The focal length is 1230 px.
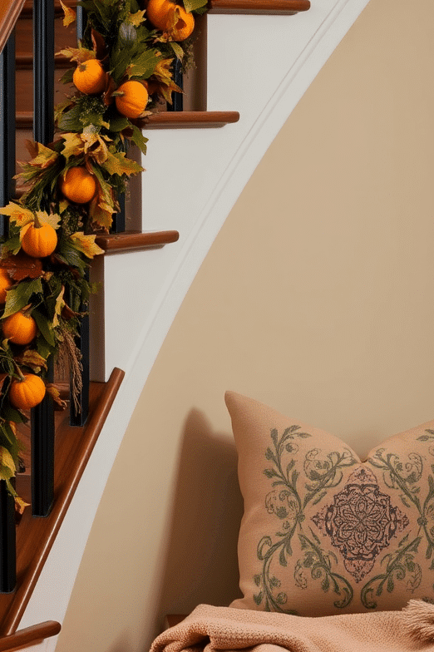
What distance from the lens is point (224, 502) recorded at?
8.80 ft

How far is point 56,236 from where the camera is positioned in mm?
2191

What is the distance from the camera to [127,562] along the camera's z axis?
2.52 metres

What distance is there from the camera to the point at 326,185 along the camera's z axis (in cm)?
274

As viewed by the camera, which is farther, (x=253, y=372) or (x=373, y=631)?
(x=253, y=372)

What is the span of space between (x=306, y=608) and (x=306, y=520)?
0.18m

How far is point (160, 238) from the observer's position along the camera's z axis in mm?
2479

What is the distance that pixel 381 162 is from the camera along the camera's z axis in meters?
2.77

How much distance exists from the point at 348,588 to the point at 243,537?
0.24m

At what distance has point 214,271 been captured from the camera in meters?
2.65

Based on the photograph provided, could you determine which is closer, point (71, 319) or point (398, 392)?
point (71, 319)

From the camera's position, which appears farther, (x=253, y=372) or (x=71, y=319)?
(x=253, y=372)

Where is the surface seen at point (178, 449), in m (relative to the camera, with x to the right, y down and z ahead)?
(-0.08, 0.26, 2.62)

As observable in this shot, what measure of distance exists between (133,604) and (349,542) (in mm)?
471

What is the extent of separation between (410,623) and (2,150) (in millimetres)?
1127

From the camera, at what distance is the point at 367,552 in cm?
246

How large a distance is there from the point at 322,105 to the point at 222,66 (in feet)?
0.83

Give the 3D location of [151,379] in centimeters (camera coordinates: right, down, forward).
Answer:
(-14, 11, 256)

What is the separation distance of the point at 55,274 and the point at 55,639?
2.32ft

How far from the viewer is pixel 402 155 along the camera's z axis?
9.09 ft

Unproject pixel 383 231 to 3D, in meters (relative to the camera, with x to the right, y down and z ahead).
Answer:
(0.37, -0.21, 2.77)
